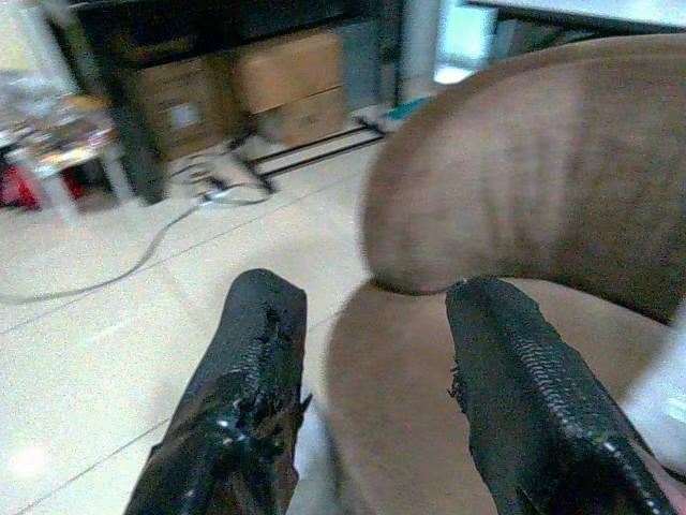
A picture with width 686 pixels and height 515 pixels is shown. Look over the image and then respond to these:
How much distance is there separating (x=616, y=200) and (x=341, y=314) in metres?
0.445

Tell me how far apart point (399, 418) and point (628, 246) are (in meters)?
0.421

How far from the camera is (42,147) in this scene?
1.418m

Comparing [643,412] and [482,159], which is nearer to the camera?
[643,412]

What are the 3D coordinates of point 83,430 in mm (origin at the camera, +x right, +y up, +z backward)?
(-588, -399, -983)

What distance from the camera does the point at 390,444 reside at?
515mm

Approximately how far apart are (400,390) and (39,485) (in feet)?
2.723

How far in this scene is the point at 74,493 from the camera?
0.884m

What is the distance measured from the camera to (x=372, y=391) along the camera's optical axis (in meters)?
0.574

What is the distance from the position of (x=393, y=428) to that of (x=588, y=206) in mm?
433

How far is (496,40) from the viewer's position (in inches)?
39.59

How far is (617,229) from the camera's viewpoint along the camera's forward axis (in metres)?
0.642

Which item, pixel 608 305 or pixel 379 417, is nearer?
pixel 379 417

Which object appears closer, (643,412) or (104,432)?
(643,412)

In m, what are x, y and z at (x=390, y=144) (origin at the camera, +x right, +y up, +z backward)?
(0.069, 0.162, -0.657)

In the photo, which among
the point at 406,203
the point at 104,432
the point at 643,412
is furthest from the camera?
the point at 104,432

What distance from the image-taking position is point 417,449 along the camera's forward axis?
505 mm

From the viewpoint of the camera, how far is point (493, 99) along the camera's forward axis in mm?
642

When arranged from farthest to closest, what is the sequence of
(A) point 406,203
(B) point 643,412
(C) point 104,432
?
(C) point 104,432 → (A) point 406,203 → (B) point 643,412

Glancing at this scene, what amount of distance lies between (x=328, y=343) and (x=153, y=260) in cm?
95.3

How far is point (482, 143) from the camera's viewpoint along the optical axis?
0.641 metres

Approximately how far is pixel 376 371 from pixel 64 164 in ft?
4.487

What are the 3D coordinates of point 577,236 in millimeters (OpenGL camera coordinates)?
(358, 25, -675)
